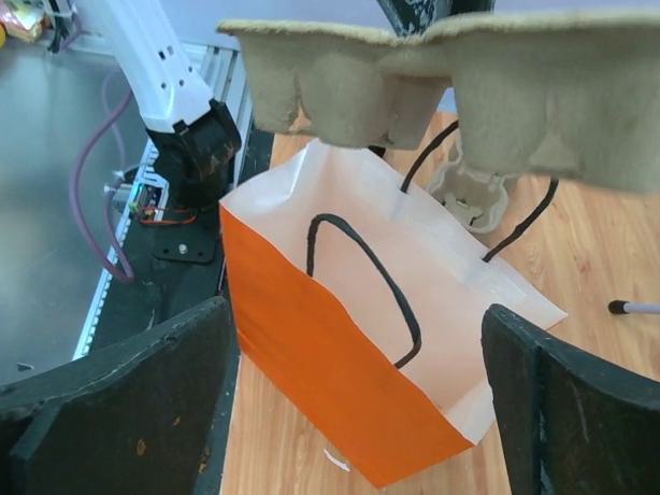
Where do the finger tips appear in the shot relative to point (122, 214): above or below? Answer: The finger tips appear below point (122, 214) in the shot.
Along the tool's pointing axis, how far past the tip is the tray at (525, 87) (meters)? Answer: Roughly 0.043 meters ahead of the tips.
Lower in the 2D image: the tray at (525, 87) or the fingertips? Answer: In the 2D image, the fingertips appear lower than the tray at (525, 87).
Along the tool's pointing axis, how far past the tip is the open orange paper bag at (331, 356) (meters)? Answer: Roughly 0.066 meters ahead of the tips.
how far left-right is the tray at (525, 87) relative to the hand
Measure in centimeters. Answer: For the tray at (525, 87): 5.0 centimeters to the right.
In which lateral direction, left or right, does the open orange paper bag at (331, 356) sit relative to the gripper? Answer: Left, I think.
